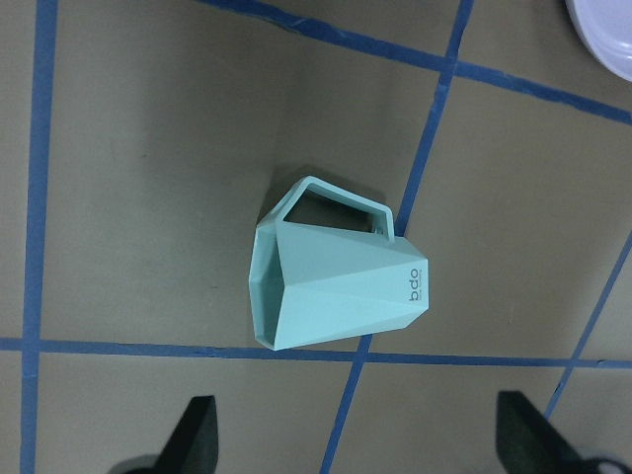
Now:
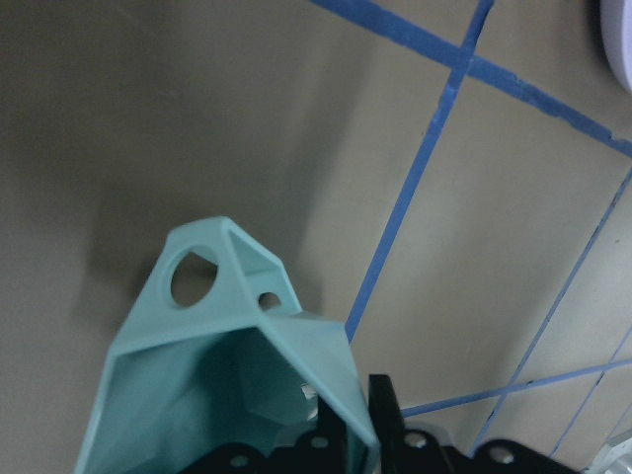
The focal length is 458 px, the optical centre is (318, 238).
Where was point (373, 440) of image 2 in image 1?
on the gripper
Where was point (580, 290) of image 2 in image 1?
out of view
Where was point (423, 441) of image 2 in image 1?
on the gripper
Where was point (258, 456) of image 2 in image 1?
on the gripper
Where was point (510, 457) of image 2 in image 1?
on the gripper
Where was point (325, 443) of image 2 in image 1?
on the gripper
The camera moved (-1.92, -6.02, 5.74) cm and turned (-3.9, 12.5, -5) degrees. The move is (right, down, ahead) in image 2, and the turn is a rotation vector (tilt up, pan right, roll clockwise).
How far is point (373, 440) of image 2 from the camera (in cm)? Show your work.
Match in image 1: it moves with the camera, so can't triangulate
Depth ≈ 12.4 cm
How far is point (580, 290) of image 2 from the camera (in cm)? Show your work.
Match in image 1: out of view, so can't triangulate
Depth ≈ 44.1 cm
